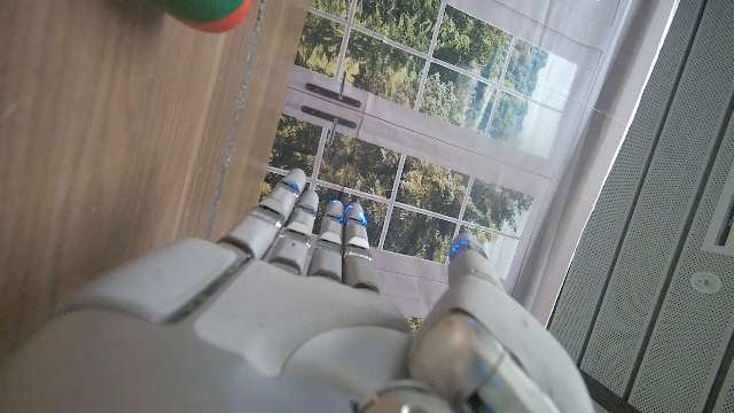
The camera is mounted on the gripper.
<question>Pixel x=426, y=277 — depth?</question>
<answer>Roughly 69.4cm</answer>
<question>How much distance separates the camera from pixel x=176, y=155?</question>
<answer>Roughly 21.1cm</answer>
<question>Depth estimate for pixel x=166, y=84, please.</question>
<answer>Roughly 17.6cm</answer>
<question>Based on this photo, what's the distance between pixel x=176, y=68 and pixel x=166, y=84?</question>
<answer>Roughly 1.5cm</answer>
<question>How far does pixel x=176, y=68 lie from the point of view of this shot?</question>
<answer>Roughly 18.2cm</answer>
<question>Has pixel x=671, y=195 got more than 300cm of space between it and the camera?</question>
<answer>Nope</answer>
